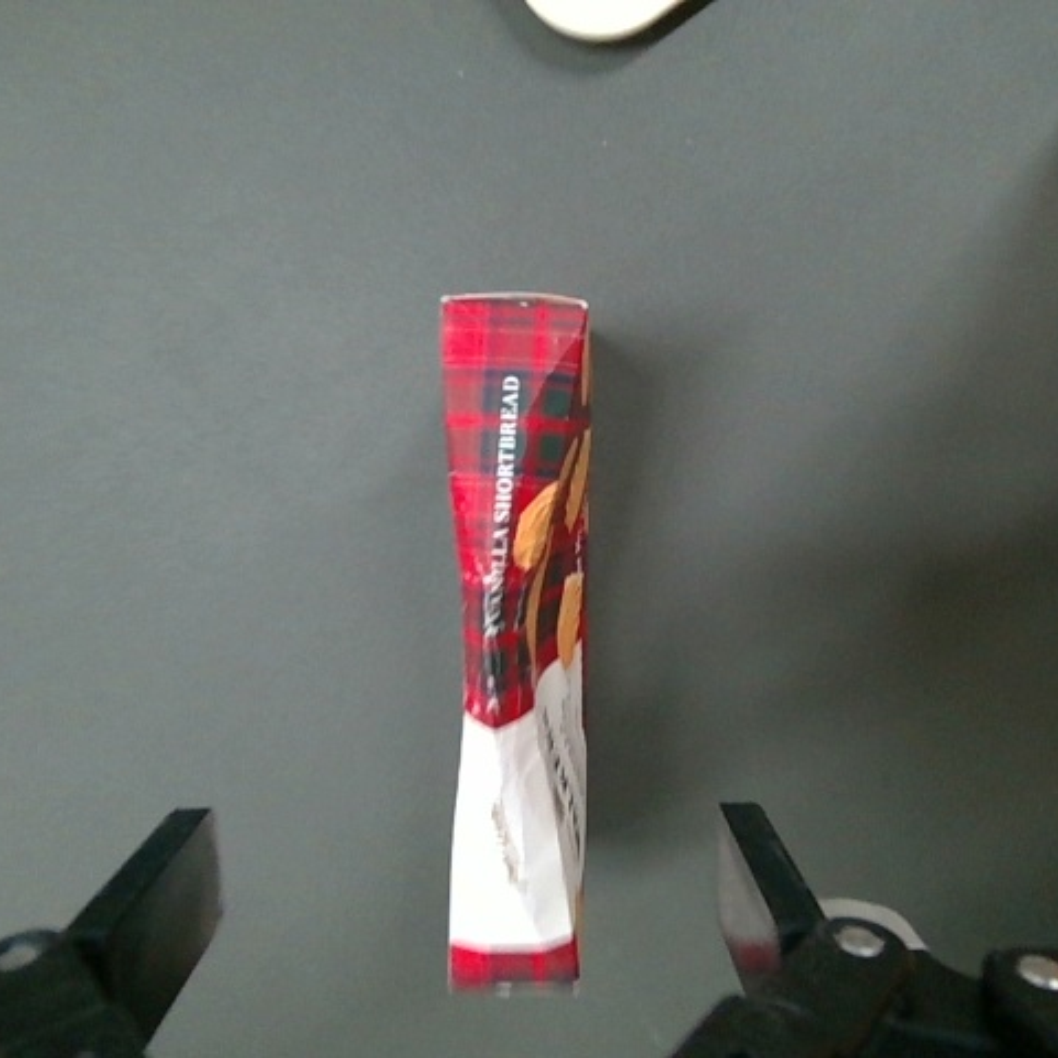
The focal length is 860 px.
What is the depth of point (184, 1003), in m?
0.381
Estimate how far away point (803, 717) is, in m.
0.351
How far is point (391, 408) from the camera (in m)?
0.340
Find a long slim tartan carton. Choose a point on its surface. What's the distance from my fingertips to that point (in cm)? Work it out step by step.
Where the fingertips would meet: pixel (461, 814), depth ≈ 16.3 cm
Long slim tartan carton: pixel (523, 620), depth ≈ 24.1 cm
Ahead = object depth - fingertip depth = 24.1 - 16.3 = 7.8 cm
Right of the fingertips ≈ 1.2 cm
Down from the fingertips ≈ -3.0 cm
Distance = √(ahead² + right² + down²) = √(7.8² + 1.2² + (-3.0)²) = 8.4 cm
